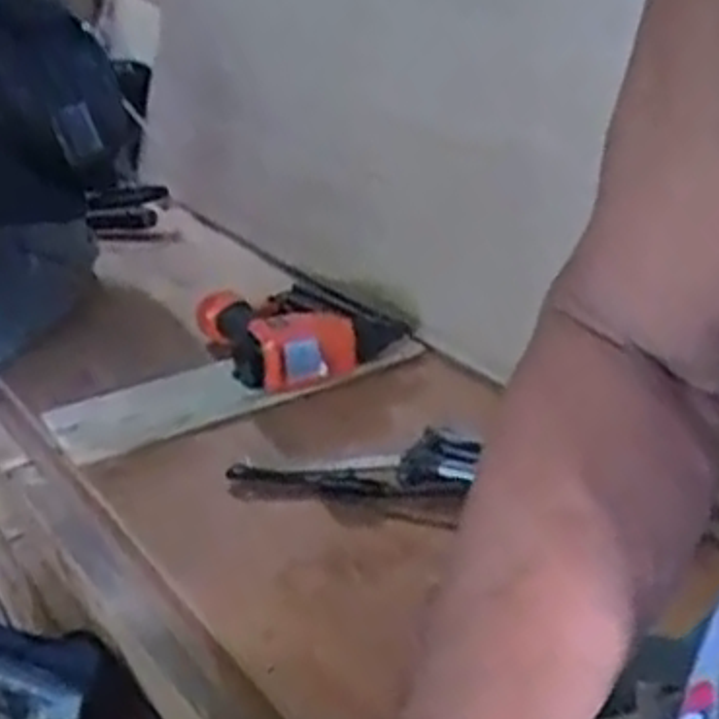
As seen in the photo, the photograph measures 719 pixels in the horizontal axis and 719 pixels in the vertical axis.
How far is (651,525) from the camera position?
381 mm

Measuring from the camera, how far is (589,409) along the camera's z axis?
1.293ft

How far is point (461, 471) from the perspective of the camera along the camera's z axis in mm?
884

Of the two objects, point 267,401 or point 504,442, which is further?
point 267,401

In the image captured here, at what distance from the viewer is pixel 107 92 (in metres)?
1.337

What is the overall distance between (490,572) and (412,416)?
2.036 feet

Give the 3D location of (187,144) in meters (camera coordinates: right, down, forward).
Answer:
(-0.205, -0.256, 1.364)

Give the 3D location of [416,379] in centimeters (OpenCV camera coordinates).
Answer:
(5.0, 1.8, 102.4)

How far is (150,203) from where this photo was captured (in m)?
1.330

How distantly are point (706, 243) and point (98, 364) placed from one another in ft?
2.961

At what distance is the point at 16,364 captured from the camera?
1.115 metres

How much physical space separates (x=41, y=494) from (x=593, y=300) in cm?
69.4

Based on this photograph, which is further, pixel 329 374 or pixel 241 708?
pixel 329 374

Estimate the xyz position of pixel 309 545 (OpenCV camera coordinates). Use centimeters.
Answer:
(-3.6, 13.3, 83.0)

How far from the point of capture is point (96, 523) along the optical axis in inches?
36.11

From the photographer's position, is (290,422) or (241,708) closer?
(241,708)

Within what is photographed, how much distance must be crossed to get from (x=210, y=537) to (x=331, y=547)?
0.313 ft

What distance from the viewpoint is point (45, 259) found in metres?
1.074

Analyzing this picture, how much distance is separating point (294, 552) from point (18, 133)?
469 millimetres

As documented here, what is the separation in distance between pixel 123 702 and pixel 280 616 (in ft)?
0.710

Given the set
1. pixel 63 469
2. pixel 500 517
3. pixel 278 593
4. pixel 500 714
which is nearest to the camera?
pixel 500 714

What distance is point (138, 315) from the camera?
1.202 meters

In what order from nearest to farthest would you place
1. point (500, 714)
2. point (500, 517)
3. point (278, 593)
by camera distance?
point (500, 714) → point (500, 517) → point (278, 593)
